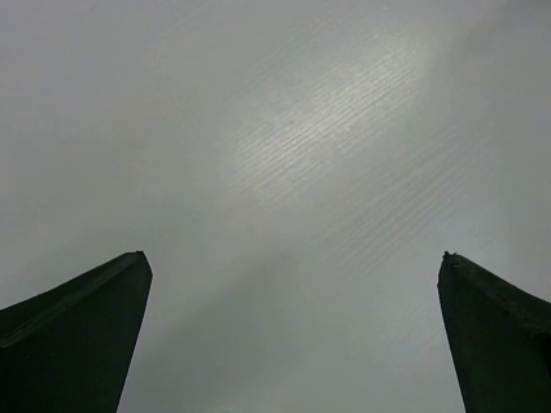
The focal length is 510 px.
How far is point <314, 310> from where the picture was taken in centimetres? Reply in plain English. Measured from the camera, point <314, 310> is 35.4 cm away.
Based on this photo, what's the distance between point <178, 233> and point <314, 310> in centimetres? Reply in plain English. Taking depth into account, point <178, 233> and point <314, 310> are 10.7 cm apart.
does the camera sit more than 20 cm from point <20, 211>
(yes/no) yes
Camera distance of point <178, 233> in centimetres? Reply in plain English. From the viewpoint of this photo, point <178, 233> is 34.2 cm away.
